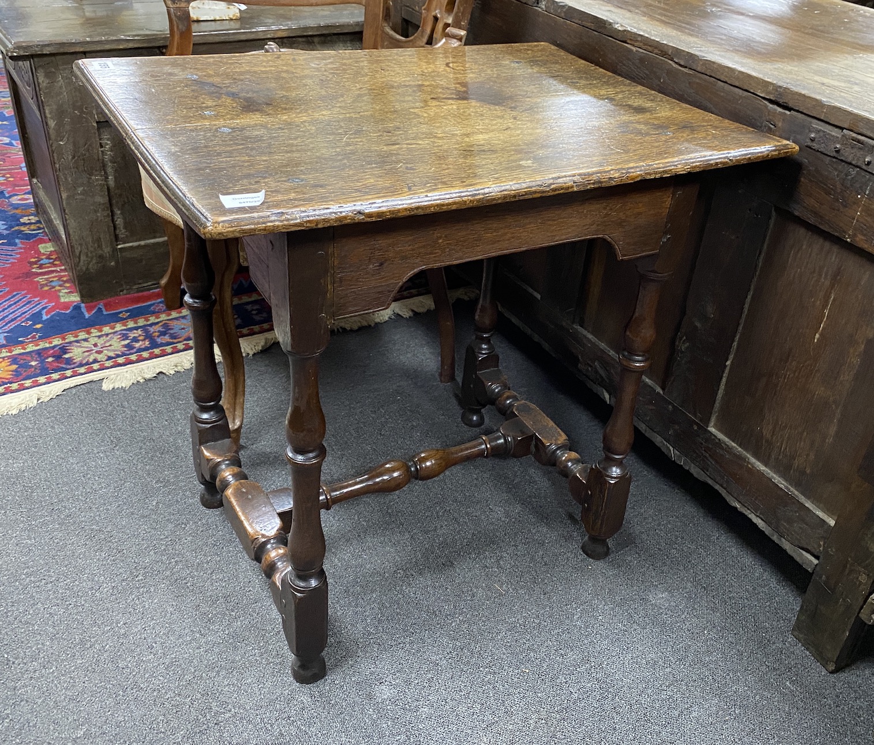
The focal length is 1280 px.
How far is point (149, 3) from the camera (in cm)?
297.2
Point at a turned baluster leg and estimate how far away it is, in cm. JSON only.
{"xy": [304, 435], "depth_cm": 173.5}
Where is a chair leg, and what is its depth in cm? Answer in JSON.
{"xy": [227, 332], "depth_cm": 230.2}
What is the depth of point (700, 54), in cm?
195.8
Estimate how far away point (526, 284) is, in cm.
261.9
